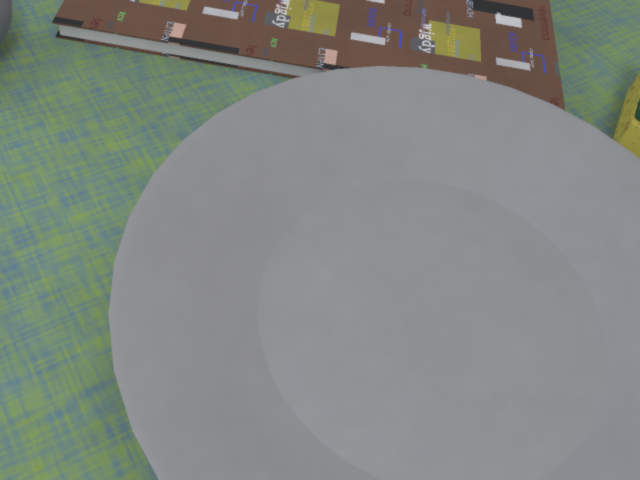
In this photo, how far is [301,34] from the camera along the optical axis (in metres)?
0.342

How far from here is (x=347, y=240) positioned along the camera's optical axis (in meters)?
0.279

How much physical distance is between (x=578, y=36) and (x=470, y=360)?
0.224 metres

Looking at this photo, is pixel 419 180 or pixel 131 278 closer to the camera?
pixel 131 278

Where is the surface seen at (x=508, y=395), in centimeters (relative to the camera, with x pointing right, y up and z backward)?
(6.8, -5.6, -24.7)

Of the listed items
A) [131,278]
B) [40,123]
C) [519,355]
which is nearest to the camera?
[131,278]

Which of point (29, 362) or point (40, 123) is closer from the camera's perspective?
point (29, 362)

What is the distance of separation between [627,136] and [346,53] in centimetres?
13.7

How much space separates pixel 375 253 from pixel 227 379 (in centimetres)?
8.1

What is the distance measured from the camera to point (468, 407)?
0.243 metres

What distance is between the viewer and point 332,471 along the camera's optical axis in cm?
22.2

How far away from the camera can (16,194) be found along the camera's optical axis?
10.88 inches

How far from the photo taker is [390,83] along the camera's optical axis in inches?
12.21

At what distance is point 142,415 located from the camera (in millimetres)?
206

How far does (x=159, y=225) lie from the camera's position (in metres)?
0.251

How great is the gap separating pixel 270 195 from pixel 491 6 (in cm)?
18.4

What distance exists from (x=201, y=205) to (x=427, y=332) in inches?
3.87

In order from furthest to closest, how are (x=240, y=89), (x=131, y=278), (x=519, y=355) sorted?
(x=240, y=89)
(x=519, y=355)
(x=131, y=278)

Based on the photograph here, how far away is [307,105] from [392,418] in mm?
138

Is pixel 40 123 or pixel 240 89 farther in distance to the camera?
pixel 240 89

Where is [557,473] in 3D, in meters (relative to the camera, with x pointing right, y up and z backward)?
(0.080, -0.078, -0.232)

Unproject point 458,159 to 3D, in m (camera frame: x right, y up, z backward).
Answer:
(0.062, 0.036, -0.307)

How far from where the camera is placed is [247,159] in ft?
0.923
